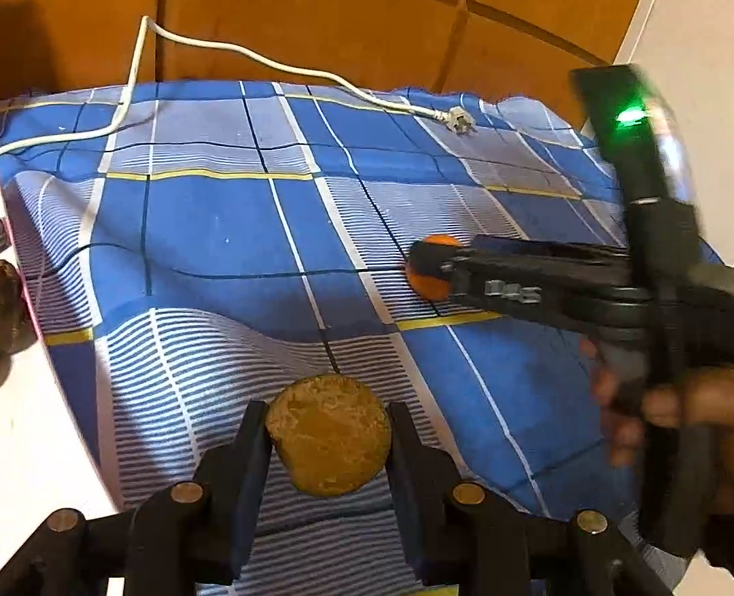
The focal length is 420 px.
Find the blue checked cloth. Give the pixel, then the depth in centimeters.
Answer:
(206,244), 24.3 centimeters

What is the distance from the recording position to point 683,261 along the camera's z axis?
4.41 inches

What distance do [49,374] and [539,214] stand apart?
428 mm

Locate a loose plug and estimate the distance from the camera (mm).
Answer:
[458, 120], 480 mm

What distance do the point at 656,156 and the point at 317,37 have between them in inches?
18.30

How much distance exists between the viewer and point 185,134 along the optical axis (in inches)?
12.69

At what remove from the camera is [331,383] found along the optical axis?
109 mm

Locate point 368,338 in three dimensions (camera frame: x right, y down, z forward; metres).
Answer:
(0.001, 0.022, 0.229)

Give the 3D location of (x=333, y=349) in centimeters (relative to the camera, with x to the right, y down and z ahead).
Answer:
(-1.7, 2.7, 21.7)

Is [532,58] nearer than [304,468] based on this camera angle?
No

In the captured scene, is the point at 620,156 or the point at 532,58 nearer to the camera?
the point at 620,156

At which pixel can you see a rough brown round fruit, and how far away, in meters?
(329, 445), 0.098 meters

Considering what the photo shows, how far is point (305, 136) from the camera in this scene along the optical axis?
367mm

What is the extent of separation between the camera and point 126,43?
0.356 m

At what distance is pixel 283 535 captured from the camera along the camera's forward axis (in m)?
0.142

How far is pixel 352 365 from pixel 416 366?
0.120 ft

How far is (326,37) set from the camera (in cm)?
45.3

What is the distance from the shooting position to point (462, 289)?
0.557 feet

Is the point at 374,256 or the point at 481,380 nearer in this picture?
the point at 481,380

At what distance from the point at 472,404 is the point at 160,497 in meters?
0.177
